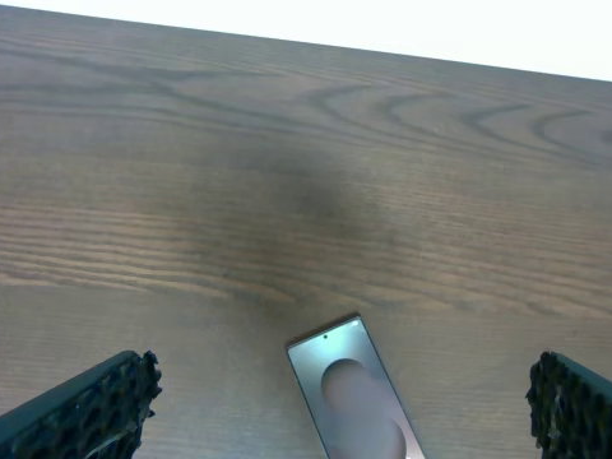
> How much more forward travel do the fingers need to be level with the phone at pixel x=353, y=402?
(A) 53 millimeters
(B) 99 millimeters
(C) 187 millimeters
C
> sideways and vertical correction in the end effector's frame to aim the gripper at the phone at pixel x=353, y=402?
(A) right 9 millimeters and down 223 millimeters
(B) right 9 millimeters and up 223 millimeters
A
